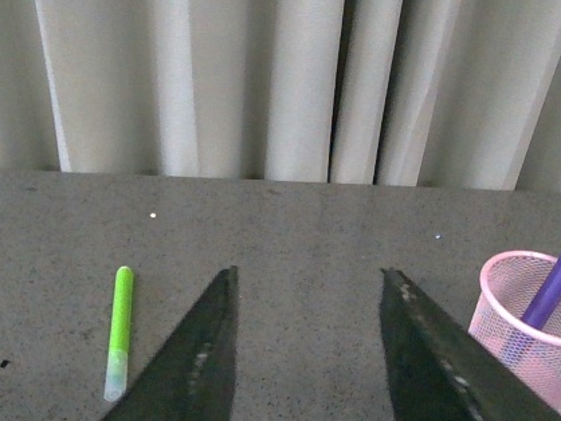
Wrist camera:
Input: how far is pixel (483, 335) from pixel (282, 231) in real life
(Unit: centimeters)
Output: It comes to 24.5cm.
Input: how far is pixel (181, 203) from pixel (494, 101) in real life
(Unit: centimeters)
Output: It comes to 38.6cm.
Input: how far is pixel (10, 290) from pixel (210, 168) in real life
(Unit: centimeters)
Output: It comes to 27.0cm.
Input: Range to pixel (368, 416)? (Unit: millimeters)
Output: It's roughly 404mm from the lens.
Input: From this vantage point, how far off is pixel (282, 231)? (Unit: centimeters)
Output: Somewhere near 58.1cm.
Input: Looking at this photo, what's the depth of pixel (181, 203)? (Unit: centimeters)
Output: Roughly 61.1cm.
